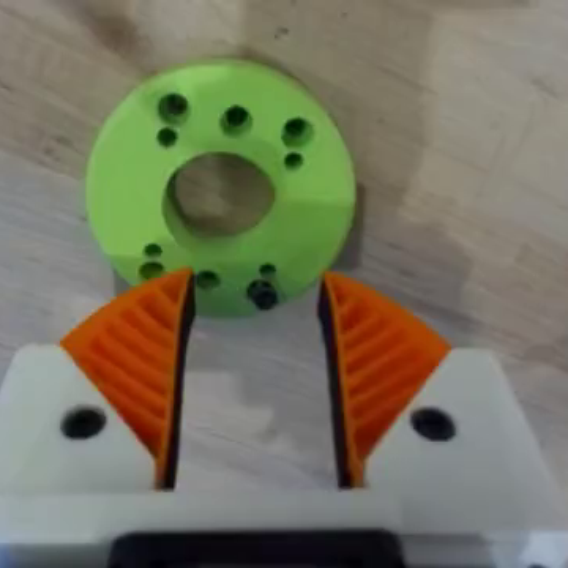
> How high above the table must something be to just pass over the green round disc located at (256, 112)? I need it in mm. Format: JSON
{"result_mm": 21}
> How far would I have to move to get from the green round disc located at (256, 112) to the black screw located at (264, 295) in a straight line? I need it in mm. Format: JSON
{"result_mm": 65}
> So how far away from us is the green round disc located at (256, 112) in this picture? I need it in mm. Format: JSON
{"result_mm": 175}
